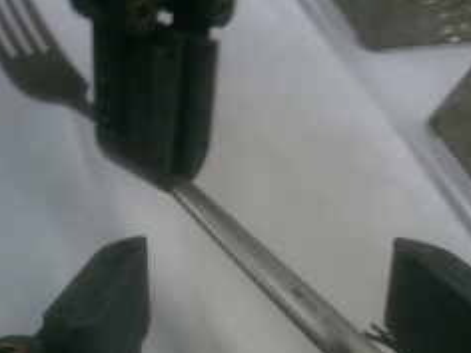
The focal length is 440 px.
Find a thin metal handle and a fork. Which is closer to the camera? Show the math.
Thin metal handle: pixel (346, 346), depth ~ 10.7 cm
Fork: pixel (42, 72), depth ~ 14.1 cm
Compare the depths: 10.7 < 14.1
Closer: thin metal handle
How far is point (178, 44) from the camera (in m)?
0.107
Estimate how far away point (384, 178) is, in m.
0.224
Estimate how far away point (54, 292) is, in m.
0.156
